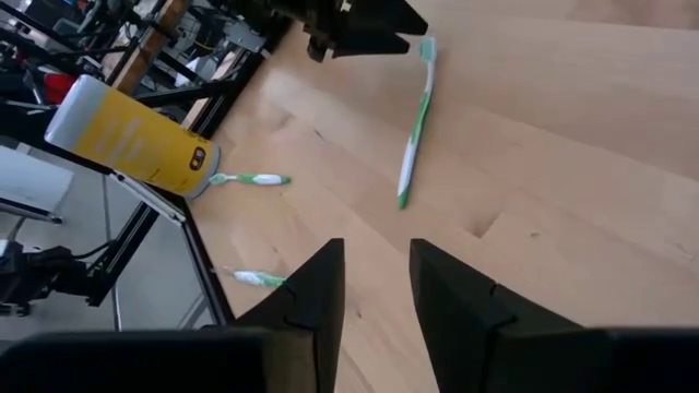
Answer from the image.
<question>Is the point at [468, 176] nearer to the point the photo was taken from than the point at [174, 254]?</question>
<answer>yes</answer>
<question>Find the distance between the point at [174, 254] and the point at [80, 236]. (in cm) Roughly is fine. Leave out the unit.</question>
<answer>438</answer>
<question>Compare the depth of the point at [80, 236] and the point at [117, 259]; which is closer to the camera?</question>
<answer>point at [117, 259]</answer>
<question>which is nearer, the point at [514, 112] or the point at [339, 203]</question>
<answer>point at [514, 112]</answer>
<question>What's the camera's distance to the point at [664, 259] in cm? Roughly is fine. Leave out the unit.</question>
<answer>19</answer>
